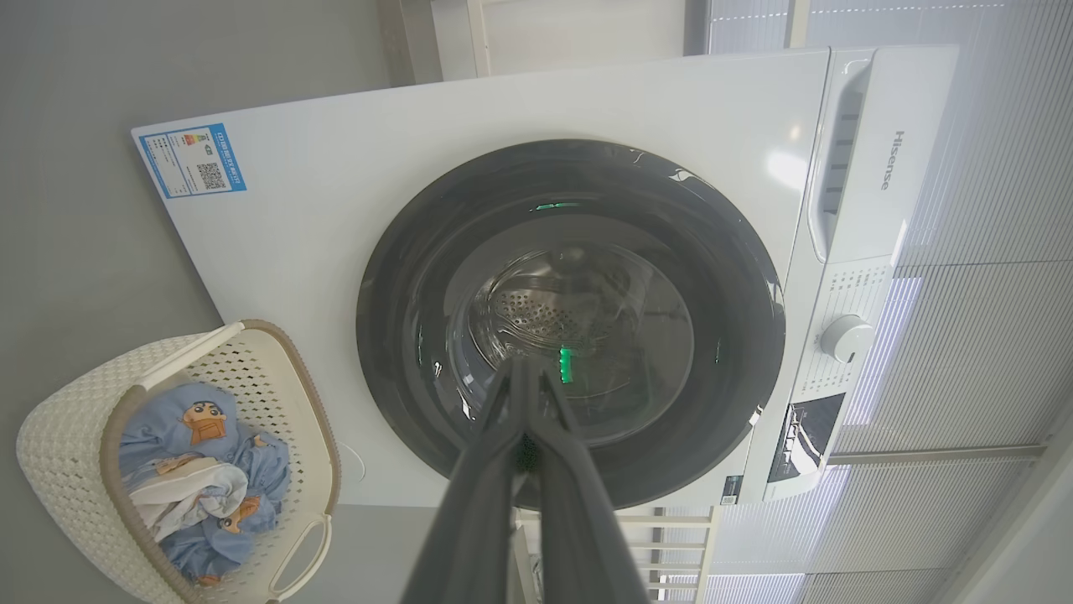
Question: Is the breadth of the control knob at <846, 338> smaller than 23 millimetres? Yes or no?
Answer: no

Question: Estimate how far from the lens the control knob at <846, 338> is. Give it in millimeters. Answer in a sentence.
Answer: The distance from the camera to the control knob at <846, 338> is 470 millimetres.

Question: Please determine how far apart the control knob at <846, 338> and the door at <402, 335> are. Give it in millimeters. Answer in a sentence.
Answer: The vector from the control knob at <846, 338> to the door at <402, 335> has a length of 510 millimetres.

